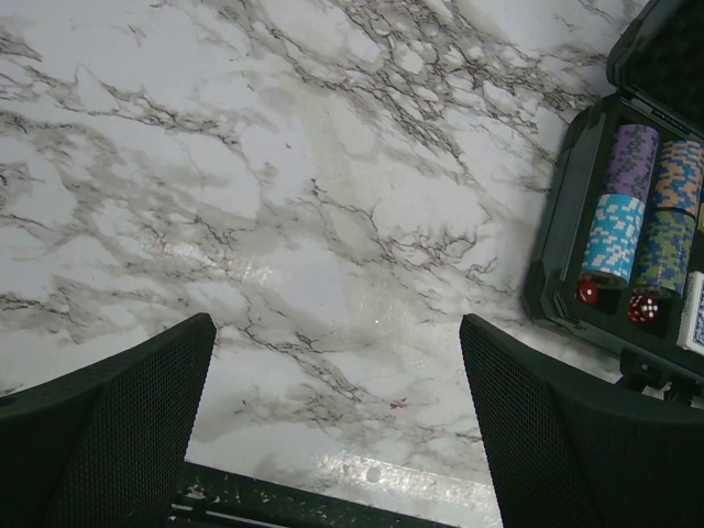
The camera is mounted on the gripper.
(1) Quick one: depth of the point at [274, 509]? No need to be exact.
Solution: ~30 cm
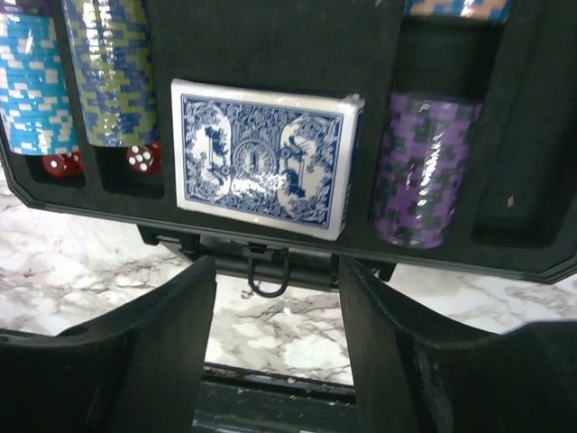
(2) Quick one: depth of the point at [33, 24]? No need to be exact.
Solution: ~17 cm
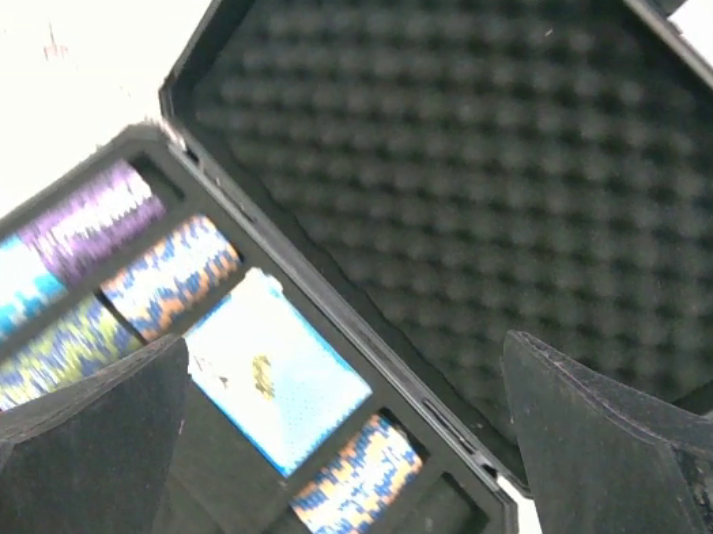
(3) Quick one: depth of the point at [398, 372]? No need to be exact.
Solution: ~31 cm
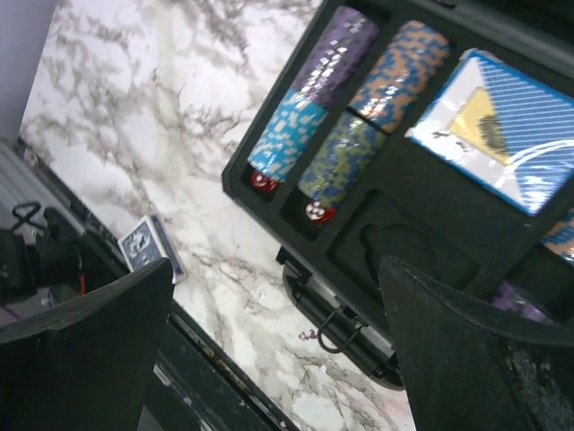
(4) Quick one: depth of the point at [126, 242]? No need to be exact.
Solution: ~44 cm
